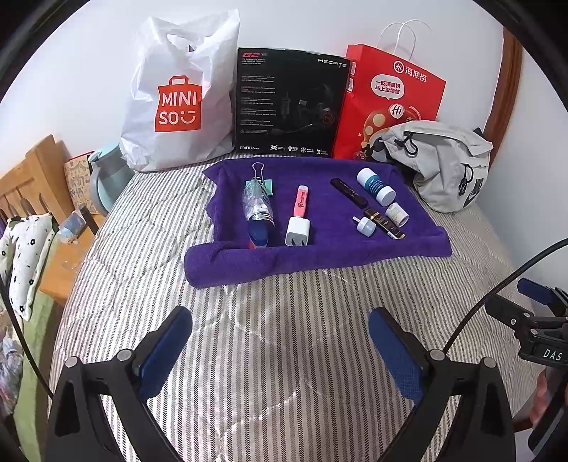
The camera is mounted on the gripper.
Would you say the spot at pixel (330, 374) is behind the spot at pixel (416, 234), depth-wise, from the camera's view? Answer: No.
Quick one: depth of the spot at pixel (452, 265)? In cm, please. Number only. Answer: 28.4
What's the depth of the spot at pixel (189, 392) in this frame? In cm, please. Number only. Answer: 16.0
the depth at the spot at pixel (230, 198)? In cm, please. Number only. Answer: 31.1
